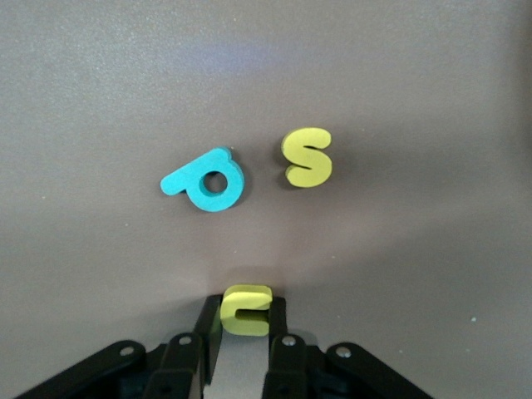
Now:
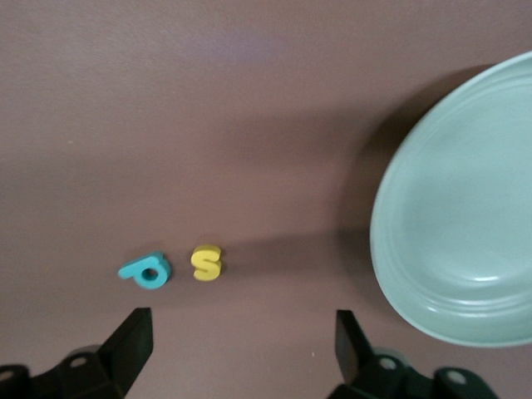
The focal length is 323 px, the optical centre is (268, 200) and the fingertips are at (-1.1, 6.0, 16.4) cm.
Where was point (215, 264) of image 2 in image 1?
[324, 154]
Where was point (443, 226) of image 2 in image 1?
out of view
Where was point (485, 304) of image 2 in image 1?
out of view
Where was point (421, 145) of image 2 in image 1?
out of view
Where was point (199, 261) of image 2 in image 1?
[298, 150]
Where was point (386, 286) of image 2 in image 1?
out of view
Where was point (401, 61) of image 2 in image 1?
out of view
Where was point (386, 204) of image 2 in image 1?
out of view
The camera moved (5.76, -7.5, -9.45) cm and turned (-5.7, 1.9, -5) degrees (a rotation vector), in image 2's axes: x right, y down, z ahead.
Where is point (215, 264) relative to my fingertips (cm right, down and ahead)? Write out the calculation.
Same point in image 1: (324, 154)
Lens distortion: small
Without the rotation = (324, 154) rotated by (5.7, -1.9, 5) degrees = (319, 126)
Shift in y = 126 - 264 = -138 px
Pixels from centre = 126 - 200 = -74 px
Depth = (focal length * move down - pixels from centre * move ahead) / shift = (323 * (-7.5) - (-74) * (-9.45)) / (-138) = (-2422.5 - 699.3) / (-138) = -3121.8 / (-138) = 22.6 cm
Right of the camera = (x - centre x) * depth / focal length = (215 - 268) * 22.6 / 323 = -3.7 cm
Down from the camera = (y - centre y) * depth / focal length = (264 - 200) * 22.6 / 323 = 4.5 cm
Offset = (right, down, depth) - fingertips = (-3.7, 4.5, 22.6) - (-1.1, 6.0, 16.4) = (-2.6, -1.5, 6.2) cm
Between the fingers? no
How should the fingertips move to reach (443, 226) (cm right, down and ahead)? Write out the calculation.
Same point in image 1: out of view, so can't triangulate
Estimated depth ~ 22.1 cm
Right of the camera = (x - centre x) * depth / focal length = (443 - 268) * 22.1 / 323 = 12.0 cm
Down from the camera = (y - centre y) * depth / focal length = (226 - 200) * 22.1 / 323 = 1.8 cm
Offset = (right, down, depth) - fingertips = (12.0, 1.8, 22.1) - (-1.1, 6.0, 16.4) = (13.1, -4.2, 5.7) cm
Between the fingers? no
